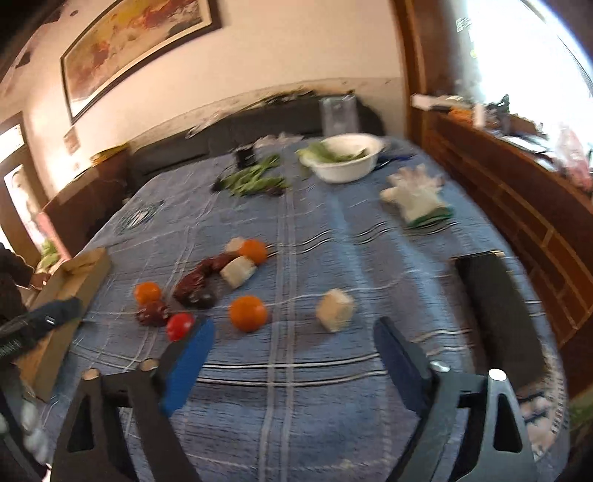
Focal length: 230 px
Point column 153, row 153 is farther from the camera than point column 454, row 155 by 0.726 metres.
The distance of point column 454, row 155 from point column 246, row 316 is about 0.847 metres.
Seen from the camera, of point column 246, row 316 and point column 350, row 201 the further one is point column 350, row 201.
The actual distance between point column 248, row 265 and point column 302, row 336 is close to 0.099 metres.
Measured from the camera, point column 364, row 273 is 0.226 metres away.
The picture puts point column 302, row 336 at a depth of 0.186 metres.
The estimated depth of point column 248, row 265 from the camera is 0.242 metres.
